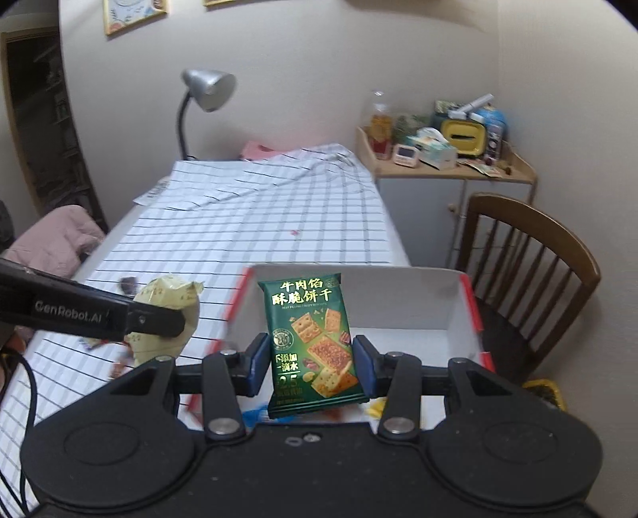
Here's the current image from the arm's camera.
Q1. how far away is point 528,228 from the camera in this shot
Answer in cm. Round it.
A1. 64

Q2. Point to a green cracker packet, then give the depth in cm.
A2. 309,339, 14 cm

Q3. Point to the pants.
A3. not visible

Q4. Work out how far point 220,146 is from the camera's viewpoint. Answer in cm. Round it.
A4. 107

